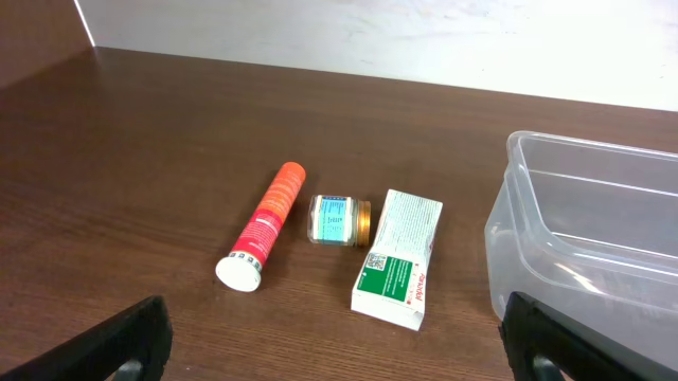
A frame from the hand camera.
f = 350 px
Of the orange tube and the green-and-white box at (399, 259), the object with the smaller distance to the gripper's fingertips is the green-and-white box.
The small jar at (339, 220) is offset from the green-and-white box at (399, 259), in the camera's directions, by 5 centimetres left, 3 centimetres up and 2 centimetres forward.
